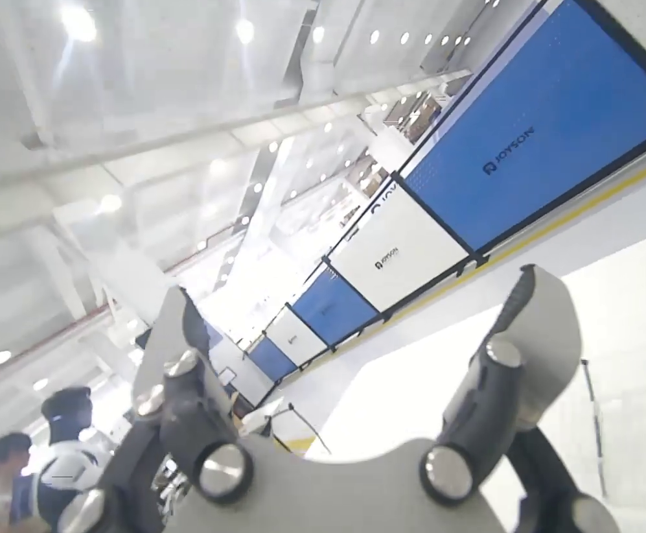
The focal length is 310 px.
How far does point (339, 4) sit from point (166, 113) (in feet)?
14.317

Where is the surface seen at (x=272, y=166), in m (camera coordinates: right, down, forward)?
(-1.268, -2.743, 8.197)

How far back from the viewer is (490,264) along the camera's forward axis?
2.328 meters

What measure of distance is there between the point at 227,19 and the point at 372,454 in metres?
7.333

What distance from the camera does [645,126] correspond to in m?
1.508

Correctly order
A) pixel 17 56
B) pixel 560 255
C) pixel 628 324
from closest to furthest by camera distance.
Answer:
pixel 628 324
pixel 560 255
pixel 17 56

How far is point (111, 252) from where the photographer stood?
5.861m

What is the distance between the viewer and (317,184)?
28.156 ft

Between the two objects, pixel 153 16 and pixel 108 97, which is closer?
pixel 153 16

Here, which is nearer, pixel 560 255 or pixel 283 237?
pixel 560 255

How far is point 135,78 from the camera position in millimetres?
5625

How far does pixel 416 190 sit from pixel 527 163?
0.825 m

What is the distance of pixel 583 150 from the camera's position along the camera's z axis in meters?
1.719

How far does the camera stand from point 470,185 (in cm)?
221.1

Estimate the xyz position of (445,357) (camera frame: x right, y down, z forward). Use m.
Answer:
(0.234, 0.168, 0.518)

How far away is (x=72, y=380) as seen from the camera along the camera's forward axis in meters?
7.504

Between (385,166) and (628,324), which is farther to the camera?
(385,166)

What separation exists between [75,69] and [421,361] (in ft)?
23.007

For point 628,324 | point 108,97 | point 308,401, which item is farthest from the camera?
point 108,97

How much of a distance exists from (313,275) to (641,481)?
366.3 cm

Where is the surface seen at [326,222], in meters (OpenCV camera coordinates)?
(0.236, -1.219, 8.137)

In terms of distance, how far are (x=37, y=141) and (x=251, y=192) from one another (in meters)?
4.203

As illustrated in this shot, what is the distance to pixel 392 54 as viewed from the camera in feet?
26.449
